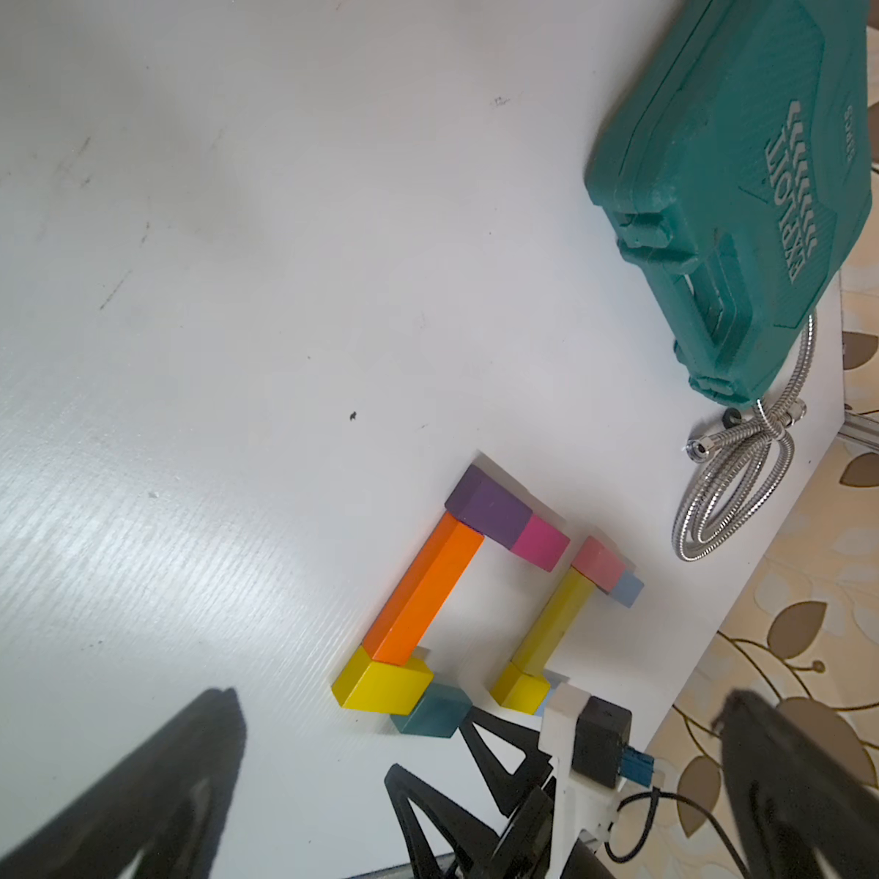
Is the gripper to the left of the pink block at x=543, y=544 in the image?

yes

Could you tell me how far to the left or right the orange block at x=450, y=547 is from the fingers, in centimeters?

For the orange block at x=450, y=547: 1.8 centimeters to the left.

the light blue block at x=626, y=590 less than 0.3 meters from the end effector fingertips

no

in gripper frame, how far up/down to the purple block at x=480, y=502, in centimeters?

In the gripper frame, the vertical correction needed to align with the purple block at x=480, y=502 is 7.2 centimeters down.

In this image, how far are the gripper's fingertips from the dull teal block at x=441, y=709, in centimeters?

Something like 27.3 centimeters.

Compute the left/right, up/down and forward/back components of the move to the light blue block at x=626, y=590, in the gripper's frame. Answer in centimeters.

Measured from the fingertips in the tool frame, the light blue block at x=626, y=590 lies 13.6 centimeters to the right, 23.8 centimeters down and 28.5 centimeters forward.

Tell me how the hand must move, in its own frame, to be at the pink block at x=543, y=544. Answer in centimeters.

Using the gripper's own axes, the move from the fingertips to the pink block at x=543, y=544 is 4.4 centimeters to the right, 12.9 centimeters down and 21.2 centimeters forward.

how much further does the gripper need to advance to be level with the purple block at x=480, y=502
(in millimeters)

Around 177 millimeters forward.

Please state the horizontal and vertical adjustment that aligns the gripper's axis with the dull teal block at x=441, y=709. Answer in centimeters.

To center the dull teal block at x=441, y=709 on the tool axis, the gripper moves 2.7 centimeters to the left and 22.0 centimeters down.

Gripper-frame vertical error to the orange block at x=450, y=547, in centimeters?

The up/down offset of the orange block at x=450, y=547 from the tool axis, in gripper coordinates, is 9.5 centimeters down.

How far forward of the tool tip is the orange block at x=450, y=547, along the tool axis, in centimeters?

Around 16.7 centimeters forward.

